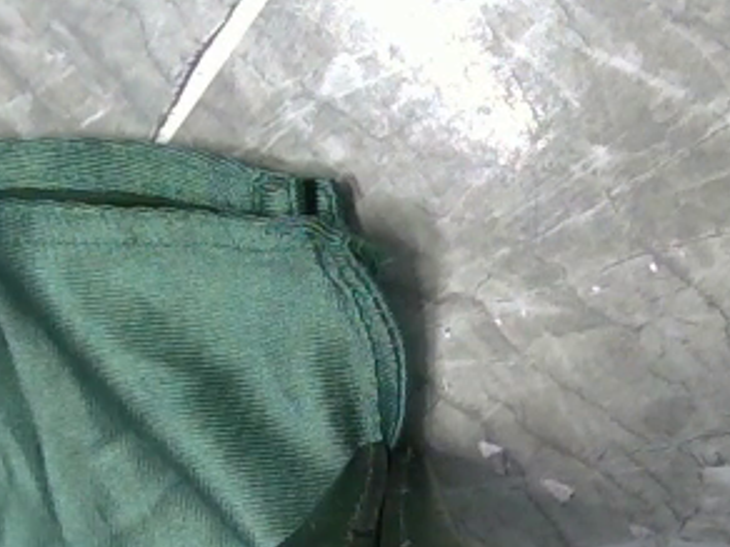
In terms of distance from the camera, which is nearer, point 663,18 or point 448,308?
point 663,18

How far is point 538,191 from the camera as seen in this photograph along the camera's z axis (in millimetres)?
127

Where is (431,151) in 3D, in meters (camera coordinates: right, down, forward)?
(0.009, -0.016, 0.133)

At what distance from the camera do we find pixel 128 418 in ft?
0.579

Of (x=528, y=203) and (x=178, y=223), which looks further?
(x=178, y=223)

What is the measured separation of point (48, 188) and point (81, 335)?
0.026 meters

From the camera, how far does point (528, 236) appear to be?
12.9 cm

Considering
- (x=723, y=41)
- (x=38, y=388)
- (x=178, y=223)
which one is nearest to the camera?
(x=723, y=41)

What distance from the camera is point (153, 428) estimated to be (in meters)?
0.174

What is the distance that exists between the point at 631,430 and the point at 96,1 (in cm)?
10.1

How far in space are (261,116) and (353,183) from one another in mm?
17

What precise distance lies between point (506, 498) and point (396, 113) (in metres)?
0.058

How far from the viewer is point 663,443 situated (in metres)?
0.128

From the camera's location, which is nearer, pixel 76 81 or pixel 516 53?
pixel 516 53

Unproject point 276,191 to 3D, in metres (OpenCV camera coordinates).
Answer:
(-0.013, -0.012, 0.144)

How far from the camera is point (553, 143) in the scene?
124 millimetres

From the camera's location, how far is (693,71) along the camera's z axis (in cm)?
11.4

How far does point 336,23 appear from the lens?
0.442 ft

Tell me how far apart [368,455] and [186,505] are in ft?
0.171

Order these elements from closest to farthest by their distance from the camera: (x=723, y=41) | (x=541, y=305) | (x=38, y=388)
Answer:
1. (x=723, y=41)
2. (x=541, y=305)
3. (x=38, y=388)

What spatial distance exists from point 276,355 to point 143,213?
3.1 cm

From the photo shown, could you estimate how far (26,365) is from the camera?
0.186 m

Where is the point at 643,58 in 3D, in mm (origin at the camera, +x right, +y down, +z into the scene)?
(33, -25, 116)
